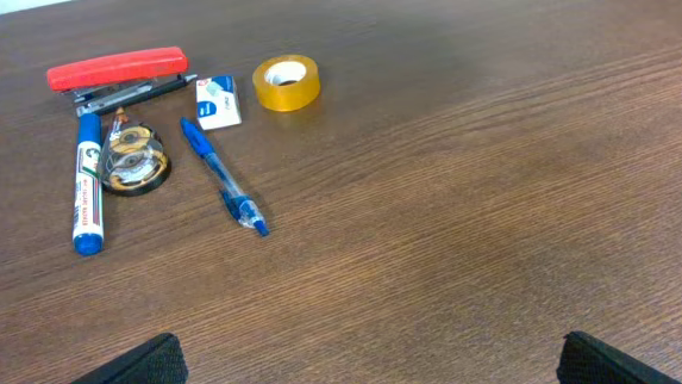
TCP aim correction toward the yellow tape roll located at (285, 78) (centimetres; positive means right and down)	(-7.8, -3.3)
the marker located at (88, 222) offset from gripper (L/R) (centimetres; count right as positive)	-18.2
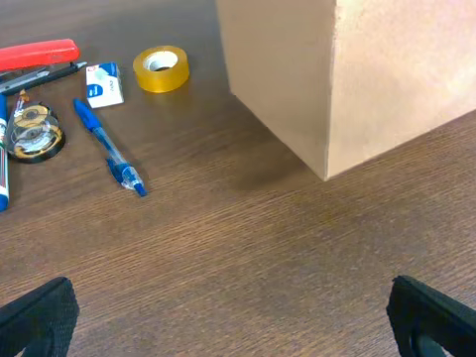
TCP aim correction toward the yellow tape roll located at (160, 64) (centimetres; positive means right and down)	(-7.9, -3.2)
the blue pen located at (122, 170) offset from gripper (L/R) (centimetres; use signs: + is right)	-9.0
